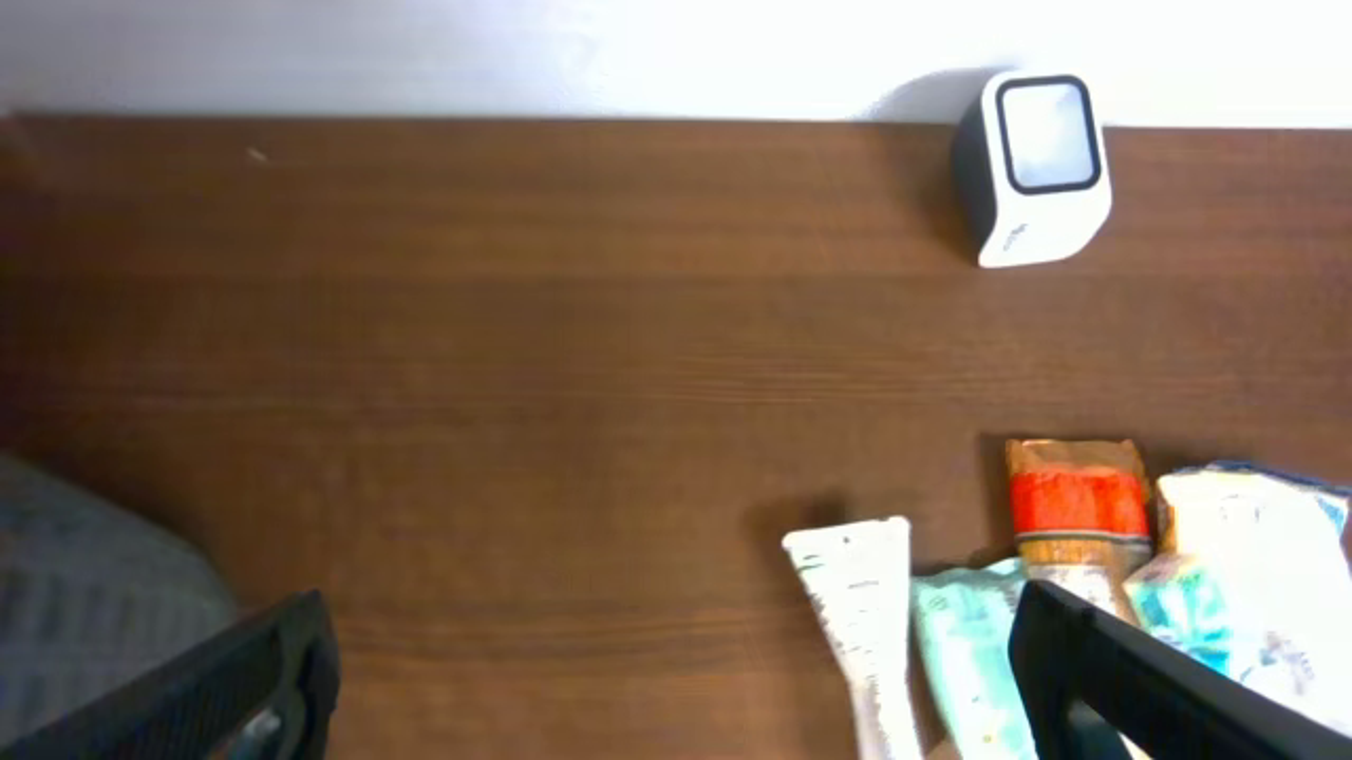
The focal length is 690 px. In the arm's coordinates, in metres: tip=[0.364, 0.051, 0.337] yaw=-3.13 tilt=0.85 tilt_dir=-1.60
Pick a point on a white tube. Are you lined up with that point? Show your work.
White tube: pixel (852, 558)
Spot straight below the gripper: (648, 654)
Gap right in the image: about 0.123 m
Gap up in the image: about 0.055 m
Image right, in the arm's axes = (cos(yaw), sin(yaw)) = (cos(-3.13), sin(-3.13)) = (-1.000, -0.012)
Image up, in the arm's axes = (-sin(yaw), cos(yaw)) = (0.012, -1.000)
Move = gap right * image right + gap up * image up = 0.123 * (-1.000, -0.012) + 0.055 * (0.012, -1.000) = (-0.122, -0.056) m
New position = tip + move = (0.364, 0.051) + (-0.122, -0.056) = (0.242, -0.005) m
Length of the move = sqrt((-0.122)^2 + (-0.056)^2) = 0.134 m
Lined up (within 0.02 m)? 0.134 >= 0.02, so no
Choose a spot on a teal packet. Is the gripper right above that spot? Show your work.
Teal packet: pixel (964, 598)
Spot straight below the gripper: (648, 654)
Gap right in the image: about 0.194 m
Gap up in the image: about 0.033 m
Image right, in the arm's axes = (cos(yaw), sin(yaw)) = (cos(-3.13), sin(-3.13)) = (-1.000, -0.012)
Image up, in the arm's axes = (-sin(yaw), cos(yaw)) = (0.012, -1.000)
Move = gap right * image right + gap up * image up = 0.194 * (-1.000, -0.012) + 0.033 * (0.012, -1.000) = (-0.194, -0.035) m
New position = tip + move = (0.364, 0.051) + (-0.194, -0.035) = (0.170, 0.016) m
Length of the move = sqrt((-0.194)^2 + (-0.035)^2) = 0.197 m
Lined up (within 0.02 m)? 0.197 >= 0.02, so no
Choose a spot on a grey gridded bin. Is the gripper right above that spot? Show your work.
Grey gridded bin: pixel (115, 598)
Spot straight below the gripper: (648, 654)
Gap right in the image: about -0.232 m
Gap up in the image: about 0.018 m
Image right, in the arm's axes = (cos(yaw), sin(yaw)) = (cos(-3.13), sin(-3.13)) = (-1.000, -0.012)
Image up, in the arm's axes = (-sin(yaw), cos(yaw)) = (0.012, -1.000)
Move = gap right * image right + gap up * image up = -0.232 * (-1.000, -0.012) + 0.018 * (0.012, -1.000) = (0.232, -0.015) m
New position = tip + move = (0.364, 0.051) + (0.232, -0.015) = (0.596, 0.036) m
Length of the move = sqrt(0.232^2 + (-0.015)^2) = 0.232 m
Lined up (within 0.02 m)? 0.232 >= 0.02, so no
